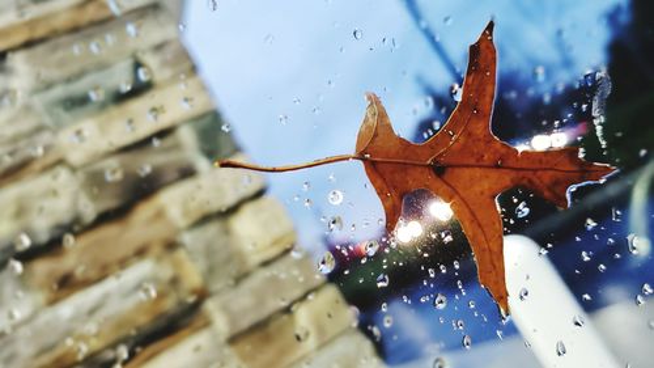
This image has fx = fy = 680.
Measure the width of the brown autumn leaf at (461,168) from the image. Answer in m. No need to be exact. 0.08
If I'm looking through this camera, how far away is the brown autumn leaf at (461,168)? Answer in m. No need to be exact. 0.22
Figure out the length of the brown autumn leaf at (461,168). Answer in m. No need to be exact. 0.12
